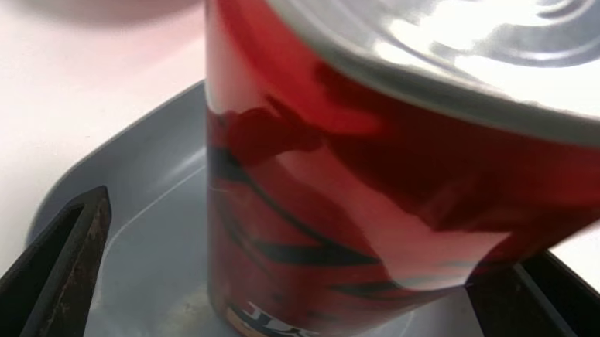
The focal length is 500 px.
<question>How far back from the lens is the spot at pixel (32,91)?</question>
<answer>~196 mm</answer>
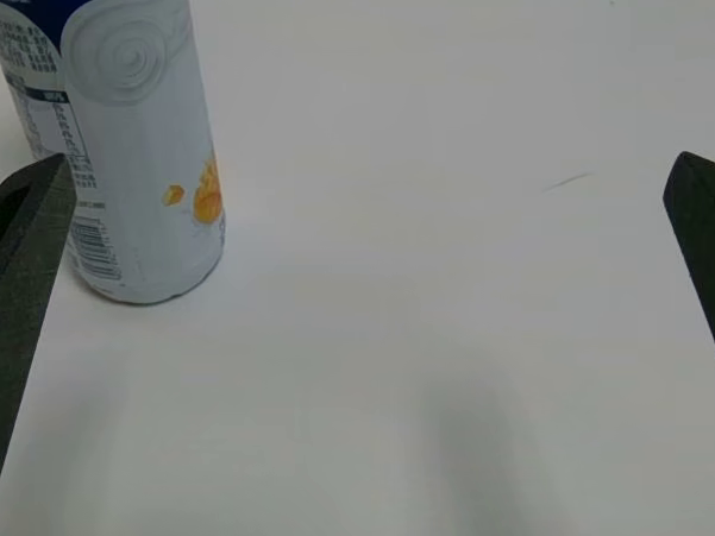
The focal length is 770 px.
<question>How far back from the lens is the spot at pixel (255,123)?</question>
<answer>~293 mm</answer>
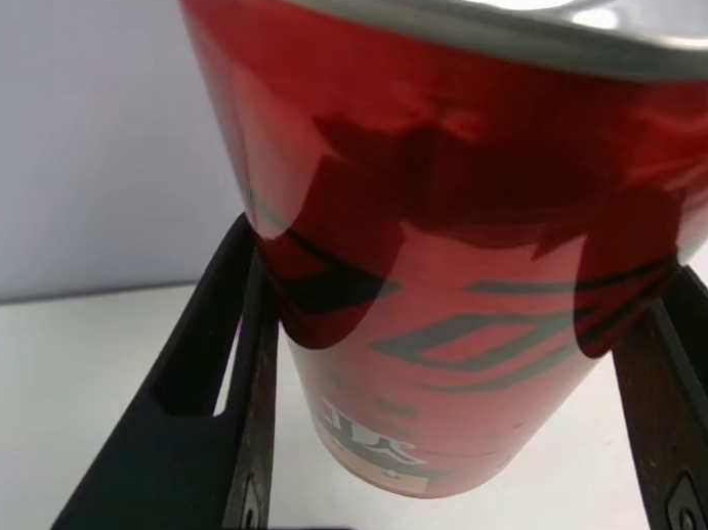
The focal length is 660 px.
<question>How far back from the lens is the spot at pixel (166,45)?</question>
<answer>~181 mm</answer>
